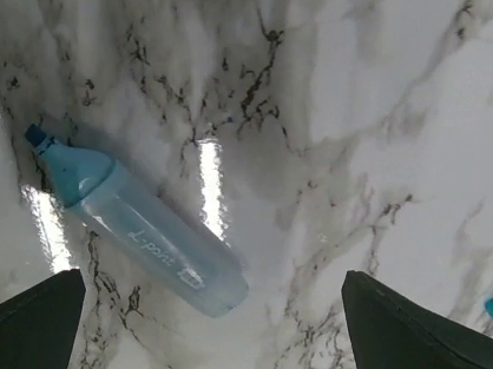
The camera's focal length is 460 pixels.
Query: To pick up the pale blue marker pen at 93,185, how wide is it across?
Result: 2.0 centimeters
